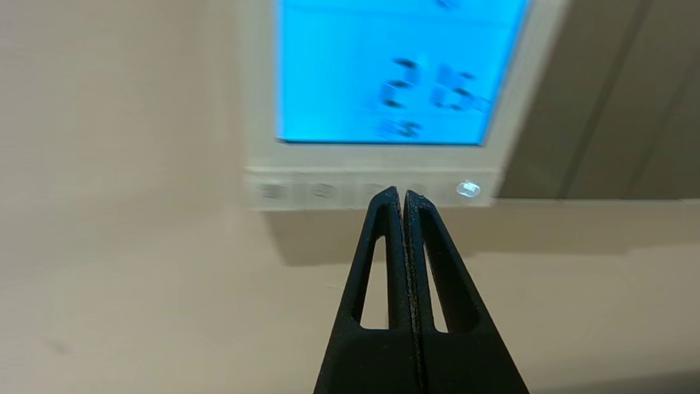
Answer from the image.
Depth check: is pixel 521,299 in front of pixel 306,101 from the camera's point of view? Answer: nope
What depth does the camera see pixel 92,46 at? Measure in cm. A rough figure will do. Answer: 12 centimetres
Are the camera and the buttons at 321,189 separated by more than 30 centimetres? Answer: nope
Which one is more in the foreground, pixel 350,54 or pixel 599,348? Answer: pixel 350,54
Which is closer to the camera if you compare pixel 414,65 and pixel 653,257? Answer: pixel 414,65
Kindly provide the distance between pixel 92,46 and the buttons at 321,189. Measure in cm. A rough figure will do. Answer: 8 centimetres
